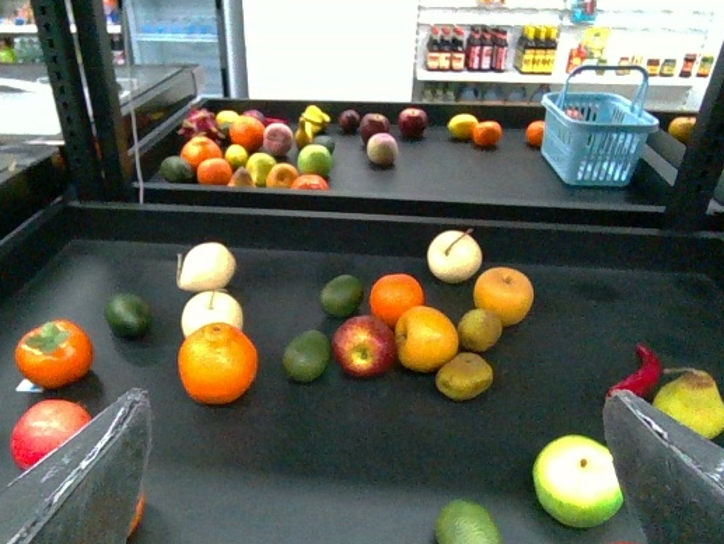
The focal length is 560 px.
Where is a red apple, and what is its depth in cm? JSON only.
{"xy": [363, 342], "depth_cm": 70.6}
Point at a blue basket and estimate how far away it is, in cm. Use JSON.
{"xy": [594, 149], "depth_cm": 124.5}
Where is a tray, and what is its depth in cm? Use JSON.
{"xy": [297, 497], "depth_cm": 57.7}
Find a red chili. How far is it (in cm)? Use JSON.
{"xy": [643, 380], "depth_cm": 70.1}
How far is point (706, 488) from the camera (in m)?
0.076
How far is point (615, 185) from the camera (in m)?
1.289
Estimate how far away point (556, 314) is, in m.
0.850
